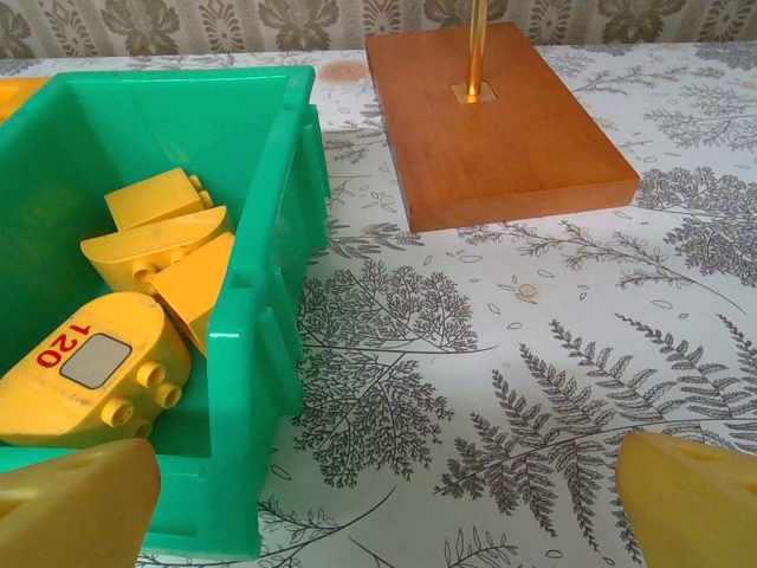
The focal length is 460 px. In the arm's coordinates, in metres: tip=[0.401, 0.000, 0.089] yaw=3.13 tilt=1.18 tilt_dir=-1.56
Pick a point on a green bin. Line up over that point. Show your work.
Green bin: pixel (96, 133)
Where the gripper would land: (399, 550)
Offset right in the image ≈ -0.138 m
Offset up in the image ≈ 0.166 m
Image right, in the arm's axes = (cos(yaw), sin(yaw)) = (cos(3.13), sin(3.13)) = (-1.000, 0.012)
Image up, in the arm's axes = (-sin(yaw), cos(yaw)) = (-0.012, -1.000)
Move = offset right × image right + offset up × image up = -0.138 × (-1.000, 0.012) + 0.166 × (-0.012, -1.000) = (0.136, -0.168) m
Goal = tip + move = (0.401, 0.000) + (0.136, -0.168) = (0.537, -0.168) m
Length of the move = √(0.136² + (-0.168)²) = 0.216 m
Lined up before the move (within 0.02 m)? 0.216 ≥ 0.02, so no
